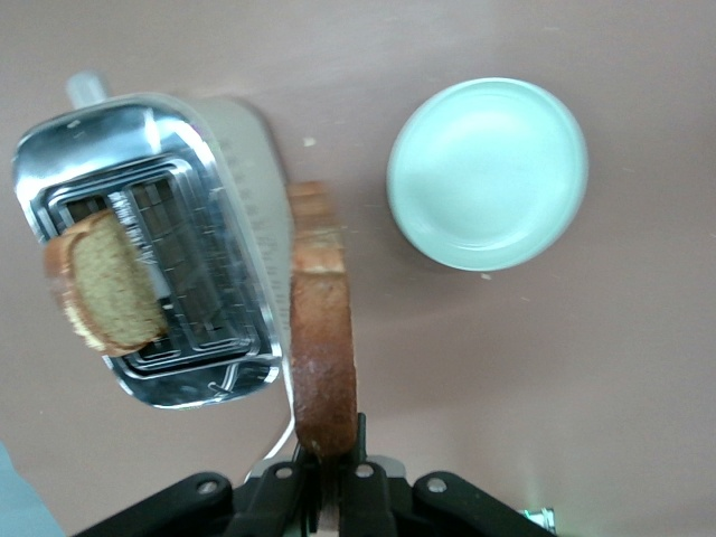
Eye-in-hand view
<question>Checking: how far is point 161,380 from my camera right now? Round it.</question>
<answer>Around 0.36 m.</answer>
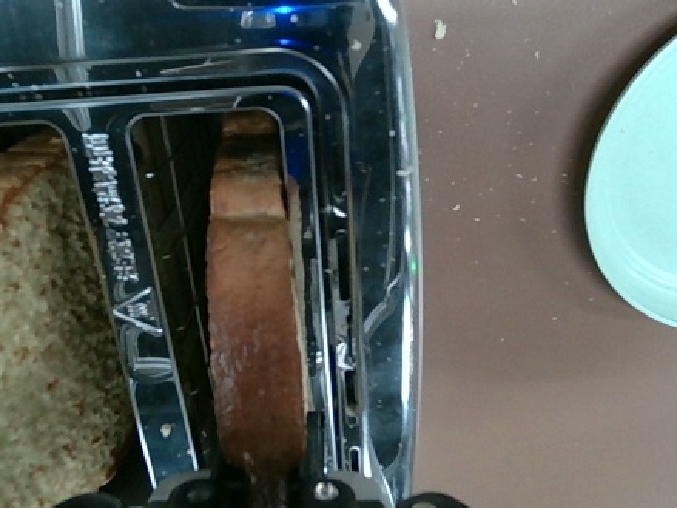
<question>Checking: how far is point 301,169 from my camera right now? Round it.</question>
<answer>Around 0.14 m.</answer>
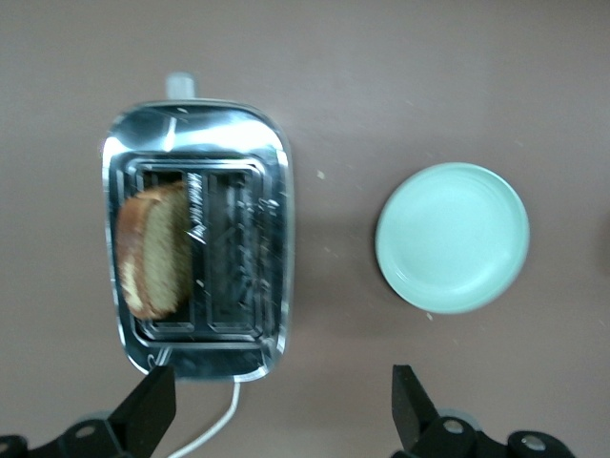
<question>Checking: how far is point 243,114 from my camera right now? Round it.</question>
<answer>Around 0.29 m.</answer>
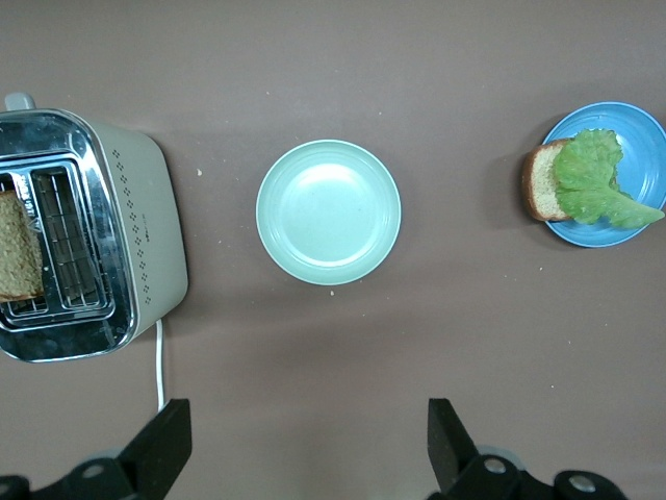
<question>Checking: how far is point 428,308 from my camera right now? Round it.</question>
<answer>Around 0.60 m.</answer>
